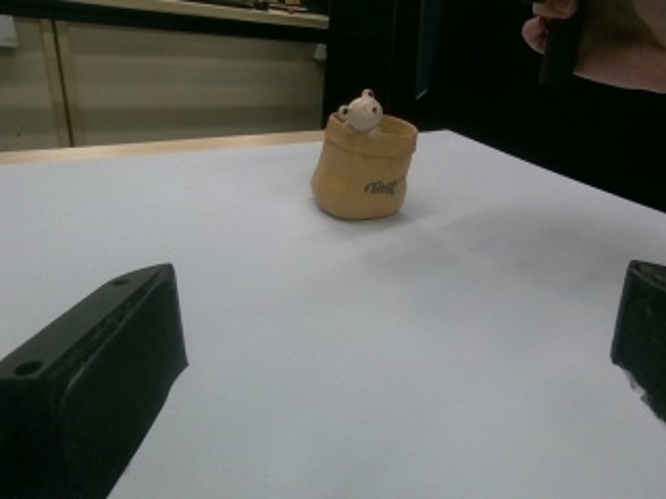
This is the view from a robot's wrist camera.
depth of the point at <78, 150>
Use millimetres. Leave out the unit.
496
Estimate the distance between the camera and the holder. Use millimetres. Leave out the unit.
357
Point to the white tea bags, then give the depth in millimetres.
white tea bags not visible
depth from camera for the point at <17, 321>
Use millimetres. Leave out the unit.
228
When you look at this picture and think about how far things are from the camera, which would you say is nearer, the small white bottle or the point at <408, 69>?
not in frame
